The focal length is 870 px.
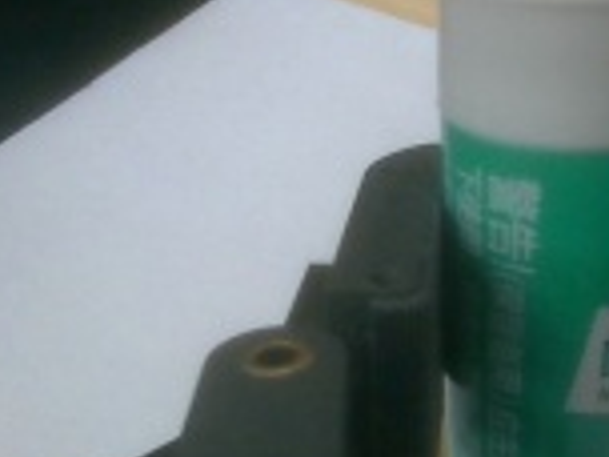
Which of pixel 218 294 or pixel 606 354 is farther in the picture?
pixel 218 294

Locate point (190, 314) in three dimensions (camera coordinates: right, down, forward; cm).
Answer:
(-4.1, 3.2, 34.9)

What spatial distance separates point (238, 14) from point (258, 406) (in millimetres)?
459

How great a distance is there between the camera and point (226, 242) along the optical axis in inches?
14.59

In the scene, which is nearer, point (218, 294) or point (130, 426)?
point (130, 426)

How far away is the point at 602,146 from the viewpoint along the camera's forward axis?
0.244 feet

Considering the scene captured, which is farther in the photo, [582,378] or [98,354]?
[98,354]

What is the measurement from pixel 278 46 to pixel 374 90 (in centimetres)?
7.5

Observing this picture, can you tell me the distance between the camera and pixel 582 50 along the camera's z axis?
7.1 centimetres

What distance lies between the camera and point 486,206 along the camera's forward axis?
81 millimetres

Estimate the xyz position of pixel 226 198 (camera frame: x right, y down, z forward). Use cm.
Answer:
(-3.2, -1.4, 39.1)

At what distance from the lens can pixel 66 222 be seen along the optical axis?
16.25 inches

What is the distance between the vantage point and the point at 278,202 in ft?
1.240

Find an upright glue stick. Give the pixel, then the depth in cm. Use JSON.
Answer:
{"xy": [570, 218], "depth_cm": 7.7}

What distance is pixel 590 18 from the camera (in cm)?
7.0

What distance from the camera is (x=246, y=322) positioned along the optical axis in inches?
13.24

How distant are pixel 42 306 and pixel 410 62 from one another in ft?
0.643

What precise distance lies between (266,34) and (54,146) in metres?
0.121
